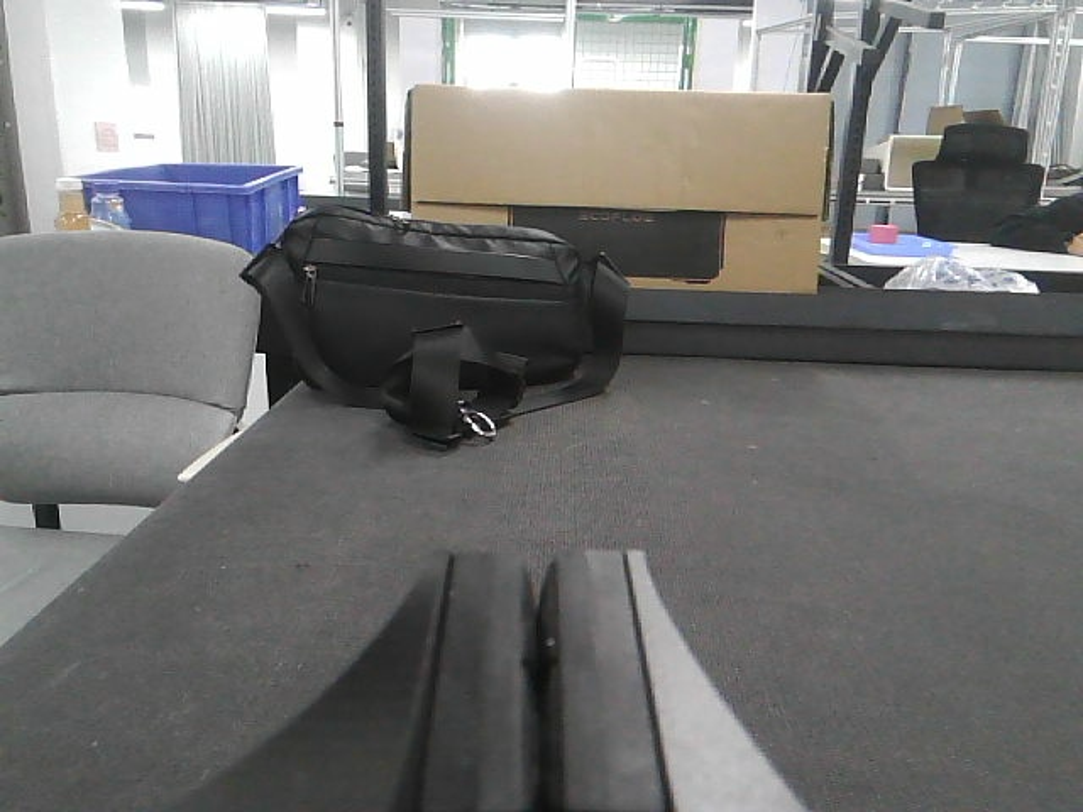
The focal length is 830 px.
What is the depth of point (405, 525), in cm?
51.7
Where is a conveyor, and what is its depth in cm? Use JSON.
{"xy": [813, 510], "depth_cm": 54.8}
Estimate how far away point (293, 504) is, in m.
0.55
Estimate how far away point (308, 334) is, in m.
0.77
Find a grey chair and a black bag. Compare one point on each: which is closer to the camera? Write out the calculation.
Grey chair: at (102, 362), depth ≈ 117.8 cm
Black bag: at (432, 312), depth ≈ 76.4 cm
Compare the depths: 76.4 < 117.8
Closer: black bag
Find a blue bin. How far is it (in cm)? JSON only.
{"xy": [188, 202], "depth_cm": 143.2}
